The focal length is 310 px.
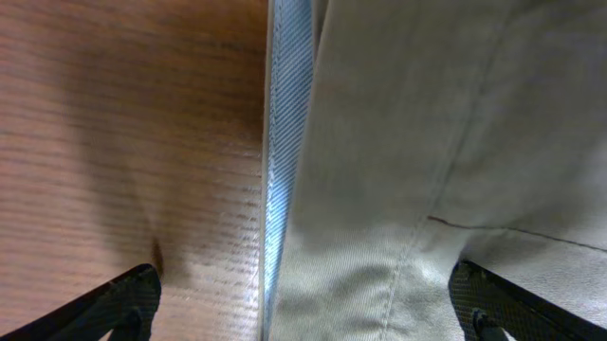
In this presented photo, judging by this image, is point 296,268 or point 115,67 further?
point 296,268

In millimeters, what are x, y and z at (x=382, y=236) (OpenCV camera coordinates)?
(24, 20, 97)

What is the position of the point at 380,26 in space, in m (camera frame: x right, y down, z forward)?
(0.018, -0.035, 0.074)

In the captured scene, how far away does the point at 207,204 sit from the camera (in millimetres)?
91

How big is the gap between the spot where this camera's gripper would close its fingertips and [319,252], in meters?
0.01

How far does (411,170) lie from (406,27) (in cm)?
3.8

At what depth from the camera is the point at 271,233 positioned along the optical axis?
0.10 meters

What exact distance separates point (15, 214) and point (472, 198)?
0.14 m

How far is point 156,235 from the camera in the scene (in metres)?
0.09

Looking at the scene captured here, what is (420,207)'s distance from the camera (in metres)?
0.09

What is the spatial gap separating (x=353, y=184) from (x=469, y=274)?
4.2 centimetres

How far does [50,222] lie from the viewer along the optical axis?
0.09m

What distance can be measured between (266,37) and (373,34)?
0.085 ft

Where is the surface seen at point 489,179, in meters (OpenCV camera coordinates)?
(0.055, 0.002, 0.091)

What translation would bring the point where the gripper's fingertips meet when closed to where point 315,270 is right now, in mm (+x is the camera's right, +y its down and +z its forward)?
(4, -2, 4)

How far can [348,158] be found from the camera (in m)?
0.09

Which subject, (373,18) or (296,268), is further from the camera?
(296,268)

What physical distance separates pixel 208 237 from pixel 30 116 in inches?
2.20

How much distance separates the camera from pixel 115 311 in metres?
0.07

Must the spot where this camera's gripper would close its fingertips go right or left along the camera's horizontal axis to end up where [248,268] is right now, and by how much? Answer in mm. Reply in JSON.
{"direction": "left", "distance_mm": 18}

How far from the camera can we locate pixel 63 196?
87 millimetres

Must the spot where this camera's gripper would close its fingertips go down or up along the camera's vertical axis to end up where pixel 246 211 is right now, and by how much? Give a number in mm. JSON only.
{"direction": "up", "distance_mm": 22}

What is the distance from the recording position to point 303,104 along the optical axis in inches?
3.20

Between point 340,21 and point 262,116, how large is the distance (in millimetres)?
30

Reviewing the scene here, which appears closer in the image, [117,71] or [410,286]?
[117,71]
